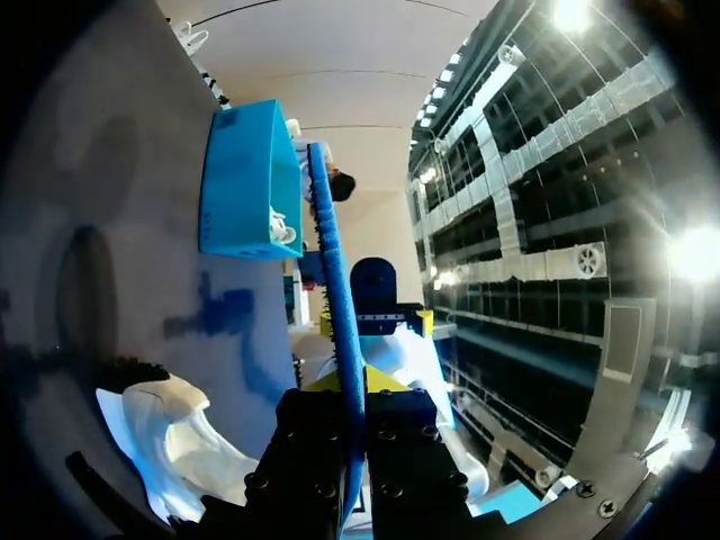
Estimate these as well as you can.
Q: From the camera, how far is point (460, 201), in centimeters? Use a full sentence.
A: From where the picture was taken, point (460, 201) is about 548.8 centimeters away.
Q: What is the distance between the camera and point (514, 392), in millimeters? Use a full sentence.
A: Point (514, 392) has a depth from the camera of 3952 millimeters.
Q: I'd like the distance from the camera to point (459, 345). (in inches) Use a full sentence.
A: From the viewpoint of this photo, point (459, 345) is 237.4 inches away.
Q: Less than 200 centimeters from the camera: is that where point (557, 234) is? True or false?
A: false
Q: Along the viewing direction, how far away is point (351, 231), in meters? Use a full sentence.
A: Point (351, 231) is at a depth of 2.603 meters.
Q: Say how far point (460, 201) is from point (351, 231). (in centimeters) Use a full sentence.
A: The straight-line distance between point (460, 201) and point (351, 231) is 418.9 centimeters.
